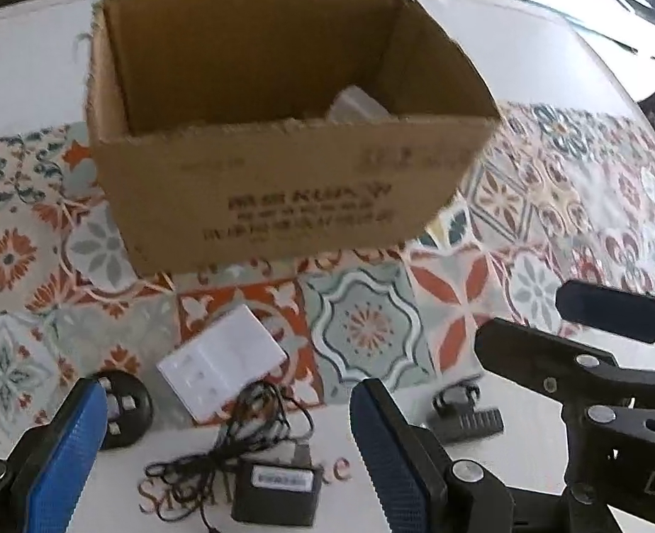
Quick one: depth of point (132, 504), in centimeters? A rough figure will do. 24cm
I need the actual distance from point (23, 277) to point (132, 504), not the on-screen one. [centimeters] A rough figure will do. 19cm
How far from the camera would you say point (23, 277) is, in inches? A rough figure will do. 11in
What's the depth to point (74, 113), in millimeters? 355mm
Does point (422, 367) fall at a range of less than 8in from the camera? No
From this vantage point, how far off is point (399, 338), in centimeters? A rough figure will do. 33cm
